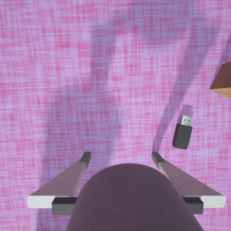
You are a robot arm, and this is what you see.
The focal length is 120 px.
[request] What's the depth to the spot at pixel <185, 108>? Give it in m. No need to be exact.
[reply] Looks like 0.16 m.
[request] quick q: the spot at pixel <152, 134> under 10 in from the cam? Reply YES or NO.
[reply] YES
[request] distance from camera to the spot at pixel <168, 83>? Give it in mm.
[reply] The camera is 155 mm from the spot at pixel <168, 83>.
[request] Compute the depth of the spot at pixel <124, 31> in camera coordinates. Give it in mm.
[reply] Roughly 146 mm.
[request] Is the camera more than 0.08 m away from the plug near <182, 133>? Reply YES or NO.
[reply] YES
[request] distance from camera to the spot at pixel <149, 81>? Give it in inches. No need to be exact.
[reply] That's 6 in.
